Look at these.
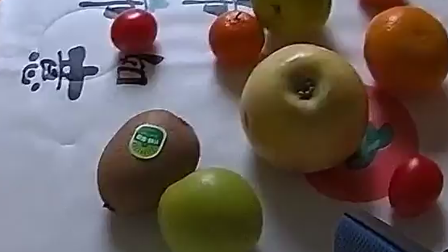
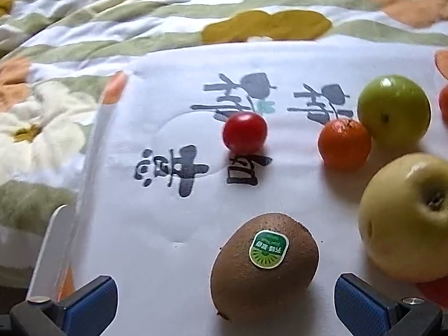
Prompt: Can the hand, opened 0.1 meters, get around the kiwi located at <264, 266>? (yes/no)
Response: Yes

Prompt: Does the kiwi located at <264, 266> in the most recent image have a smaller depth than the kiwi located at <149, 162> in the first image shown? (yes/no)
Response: Yes

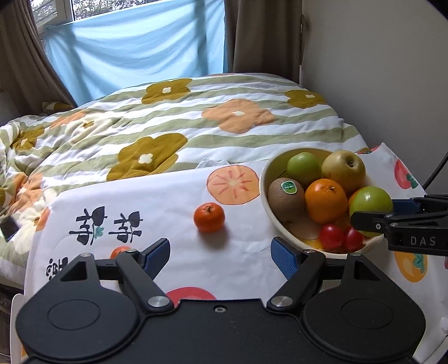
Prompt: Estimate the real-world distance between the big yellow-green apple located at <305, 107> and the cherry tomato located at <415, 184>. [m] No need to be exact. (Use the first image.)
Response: 0.08

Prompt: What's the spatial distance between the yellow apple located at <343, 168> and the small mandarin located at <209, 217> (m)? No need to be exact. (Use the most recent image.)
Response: 0.19

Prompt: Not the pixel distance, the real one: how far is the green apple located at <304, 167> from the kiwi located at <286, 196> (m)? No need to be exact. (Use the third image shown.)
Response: 0.06

